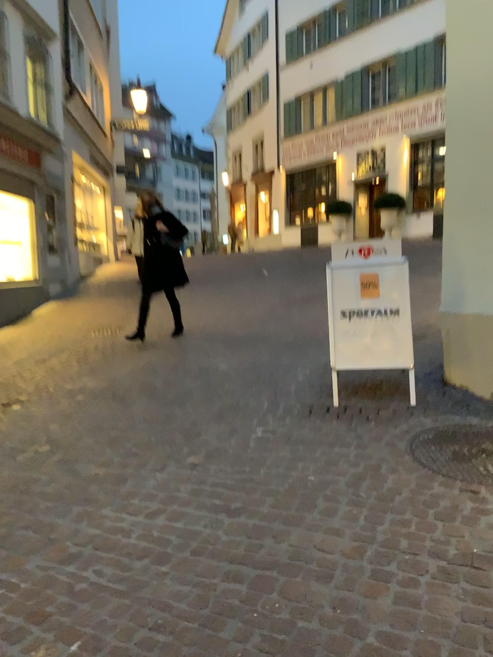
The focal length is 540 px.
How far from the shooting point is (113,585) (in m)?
1.98

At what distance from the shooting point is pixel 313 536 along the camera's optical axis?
2158 millimetres

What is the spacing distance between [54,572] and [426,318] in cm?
292

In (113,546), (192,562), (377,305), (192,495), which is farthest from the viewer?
(377,305)

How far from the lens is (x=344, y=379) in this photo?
3898mm

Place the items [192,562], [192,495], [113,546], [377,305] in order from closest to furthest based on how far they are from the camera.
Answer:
1. [192,562]
2. [113,546]
3. [192,495]
4. [377,305]

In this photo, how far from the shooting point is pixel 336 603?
1.78 meters

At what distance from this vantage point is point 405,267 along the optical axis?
147 inches

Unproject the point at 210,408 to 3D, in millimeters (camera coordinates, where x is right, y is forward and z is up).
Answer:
(-242, 3775, -602)

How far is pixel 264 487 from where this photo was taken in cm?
260

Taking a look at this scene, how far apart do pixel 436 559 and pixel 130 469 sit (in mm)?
1618

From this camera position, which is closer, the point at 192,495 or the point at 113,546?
the point at 113,546

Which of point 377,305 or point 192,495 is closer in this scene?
point 192,495

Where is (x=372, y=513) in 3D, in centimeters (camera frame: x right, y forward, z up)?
(53, 230, -81)

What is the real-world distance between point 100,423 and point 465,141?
3.10 metres

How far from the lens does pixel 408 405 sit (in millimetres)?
3521

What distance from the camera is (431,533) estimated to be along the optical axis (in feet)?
6.97

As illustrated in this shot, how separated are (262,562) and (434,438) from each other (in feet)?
4.61

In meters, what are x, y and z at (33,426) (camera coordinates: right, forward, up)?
(-1.44, 3.71, -0.71)

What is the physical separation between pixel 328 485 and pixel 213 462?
68 centimetres

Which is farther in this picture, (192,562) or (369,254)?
(369,254)

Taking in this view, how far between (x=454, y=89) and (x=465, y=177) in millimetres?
576

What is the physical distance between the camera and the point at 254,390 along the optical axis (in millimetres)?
4086
